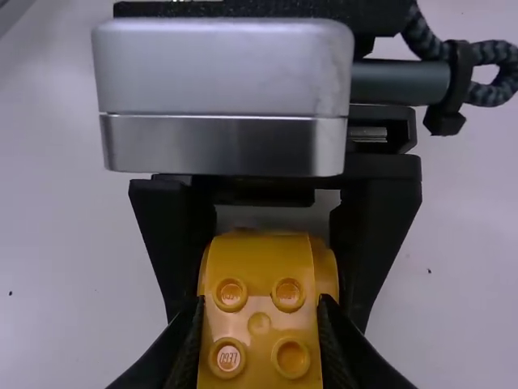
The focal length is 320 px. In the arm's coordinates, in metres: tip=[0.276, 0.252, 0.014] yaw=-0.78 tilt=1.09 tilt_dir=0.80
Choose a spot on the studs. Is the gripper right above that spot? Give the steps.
Studs: pixel (288, 294)
Spot straight below the gripper: (262, 314)
Offset right in the picture ≈ 0.008 m
Offset up in the picture ≈ 0.003 m
Picture right, in the arm's axes = (cos(yaw), sin(yaw)) = (cos(-0.78), sin(-0.78)) = (0.711, -0.703)
Picture up, in the arm's axes = (-sin(yaw), cos(yaw)) = (0.703, 0.711)
Move = offset right × picture right + offset up × picture up = 0.008 × (0.711, -0.703) + 0.003 × (0.703, 0.711) = (0.008, -0.003) m
New position = tip + move = (0.276, 0.252) + (0.008, -0.003) = (0.284, 0.249) m
Length of the move = √(0.008² + (-0.003)²) = 0.009 m
Lined up (within 0.02 m)? 0.009 < 0.02, so yes
